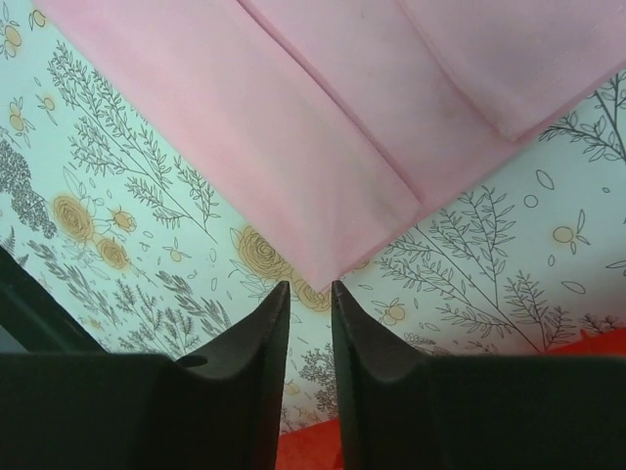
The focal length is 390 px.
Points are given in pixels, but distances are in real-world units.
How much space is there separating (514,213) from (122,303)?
305mm

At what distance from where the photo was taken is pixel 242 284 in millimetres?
267

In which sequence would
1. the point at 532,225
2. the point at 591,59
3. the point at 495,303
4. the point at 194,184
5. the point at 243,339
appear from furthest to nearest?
the point at 194,184
the point at 495,303
the point at 532,225
the point at 591,59
the point at 243,339

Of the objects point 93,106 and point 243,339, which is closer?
point 243,339

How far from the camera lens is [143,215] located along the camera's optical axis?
10.74 inches

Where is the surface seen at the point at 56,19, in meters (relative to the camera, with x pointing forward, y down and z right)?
(0.223, -0.129, -0.151)

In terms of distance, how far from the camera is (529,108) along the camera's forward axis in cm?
16.2

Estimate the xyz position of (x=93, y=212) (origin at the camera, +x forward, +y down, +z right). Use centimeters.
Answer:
(29.1, -2.0, -16.8)

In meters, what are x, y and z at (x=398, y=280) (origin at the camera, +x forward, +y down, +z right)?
(0.222, 0.024, 0.049)

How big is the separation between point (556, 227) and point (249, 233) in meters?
0.168

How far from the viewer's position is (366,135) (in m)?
0.192

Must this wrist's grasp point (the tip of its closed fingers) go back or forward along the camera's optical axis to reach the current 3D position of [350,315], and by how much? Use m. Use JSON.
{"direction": "back", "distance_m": 0.043}

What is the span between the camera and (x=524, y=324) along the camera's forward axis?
20.6cm

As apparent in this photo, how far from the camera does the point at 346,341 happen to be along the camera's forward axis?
3.57 inches

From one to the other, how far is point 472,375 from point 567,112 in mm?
168

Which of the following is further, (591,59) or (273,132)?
(273,132)

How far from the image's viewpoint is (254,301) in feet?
0.887

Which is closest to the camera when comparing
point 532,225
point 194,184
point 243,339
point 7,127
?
point 243,339

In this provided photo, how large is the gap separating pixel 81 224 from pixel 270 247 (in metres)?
0.167

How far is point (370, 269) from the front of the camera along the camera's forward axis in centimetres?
22.5

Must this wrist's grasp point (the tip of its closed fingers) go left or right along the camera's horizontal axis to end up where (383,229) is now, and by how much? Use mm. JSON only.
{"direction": "right", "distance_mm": 39}

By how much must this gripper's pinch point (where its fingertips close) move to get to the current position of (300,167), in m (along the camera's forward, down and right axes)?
(0.062, -0.058, -0.006)

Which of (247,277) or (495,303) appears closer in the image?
(495,303)

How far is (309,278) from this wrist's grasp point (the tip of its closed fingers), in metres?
0.079

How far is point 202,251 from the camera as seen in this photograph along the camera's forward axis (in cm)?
26.7

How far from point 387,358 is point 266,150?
16.2 cm

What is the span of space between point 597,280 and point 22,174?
392 millimetres
